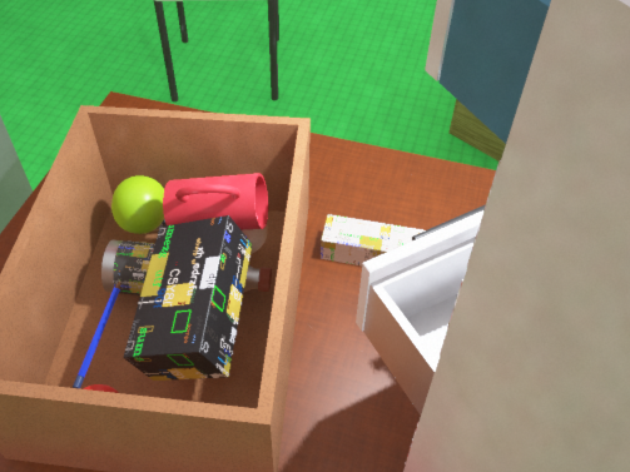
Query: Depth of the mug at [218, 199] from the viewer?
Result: About 77.2 centimetres
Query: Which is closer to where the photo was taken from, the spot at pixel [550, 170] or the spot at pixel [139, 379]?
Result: The spot at pixel [550, 170]
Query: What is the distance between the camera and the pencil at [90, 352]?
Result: About 76.1 centimetres
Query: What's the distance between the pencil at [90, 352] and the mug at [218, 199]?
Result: About 22.8 centimetres
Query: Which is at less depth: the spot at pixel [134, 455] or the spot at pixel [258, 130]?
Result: The spot at pixel [134, 455]
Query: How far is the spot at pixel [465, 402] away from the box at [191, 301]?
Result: About 30.5 centimetres
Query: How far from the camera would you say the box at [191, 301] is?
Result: About 69.9 centimetres
